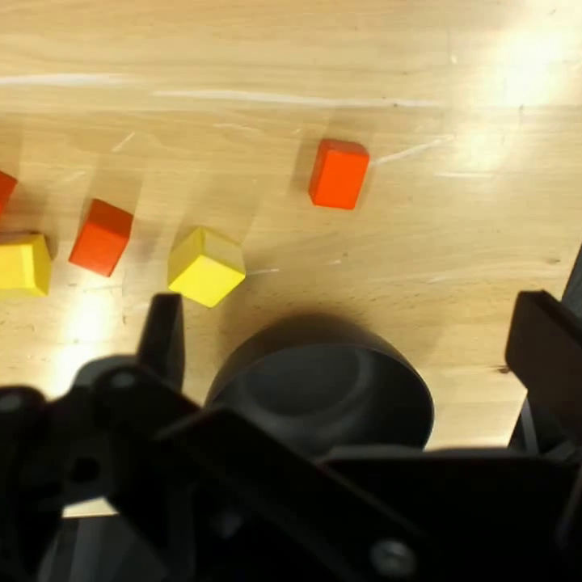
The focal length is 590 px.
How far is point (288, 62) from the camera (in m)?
0.344
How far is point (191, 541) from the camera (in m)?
0.100
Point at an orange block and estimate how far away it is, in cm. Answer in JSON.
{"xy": [339, 175], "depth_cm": 36.2}
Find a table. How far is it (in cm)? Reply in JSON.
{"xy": [461, 243], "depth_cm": 42.2}
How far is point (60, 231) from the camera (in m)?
0.392
